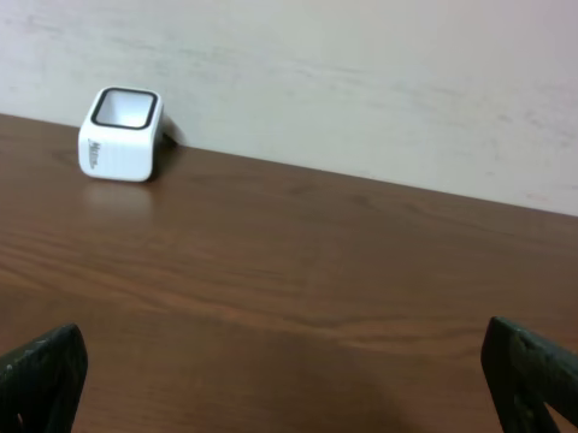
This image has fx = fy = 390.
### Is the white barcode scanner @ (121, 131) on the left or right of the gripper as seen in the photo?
left

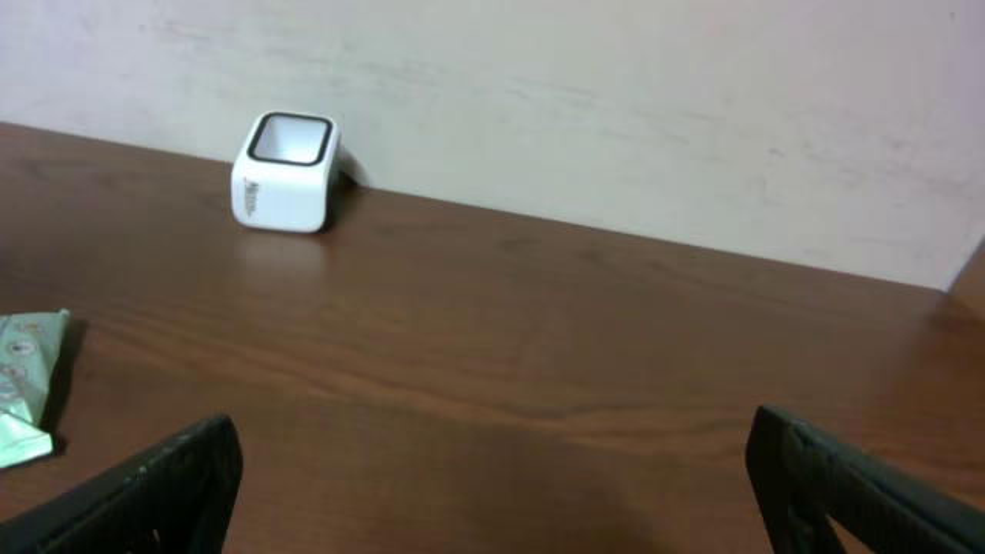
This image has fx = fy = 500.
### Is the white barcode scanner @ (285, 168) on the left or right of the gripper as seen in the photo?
left

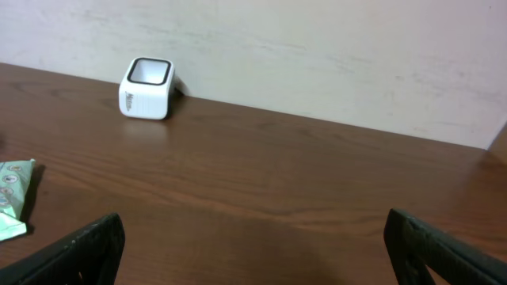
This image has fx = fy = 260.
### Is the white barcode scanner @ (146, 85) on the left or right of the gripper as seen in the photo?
left

